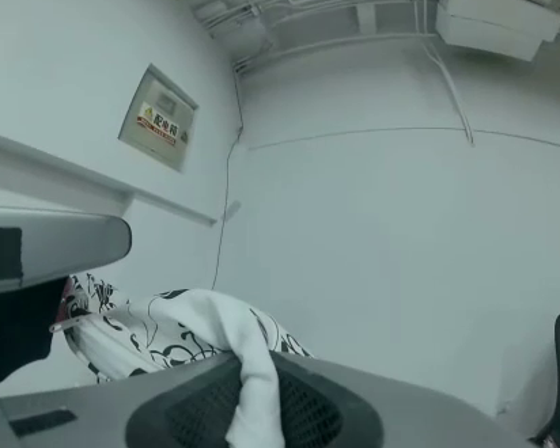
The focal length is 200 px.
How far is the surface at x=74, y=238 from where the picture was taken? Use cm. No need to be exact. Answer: approx. 6 centimetres
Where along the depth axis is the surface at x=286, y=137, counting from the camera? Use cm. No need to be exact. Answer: approx. 144 centimetres
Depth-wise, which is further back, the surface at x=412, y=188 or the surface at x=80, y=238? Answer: the surface at x=412, y=188
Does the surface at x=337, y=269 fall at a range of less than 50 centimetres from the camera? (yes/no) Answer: no
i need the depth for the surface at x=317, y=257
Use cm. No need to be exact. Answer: approx. 122 centimetres
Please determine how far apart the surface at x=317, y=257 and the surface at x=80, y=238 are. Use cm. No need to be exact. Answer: approx. 121 centimetres
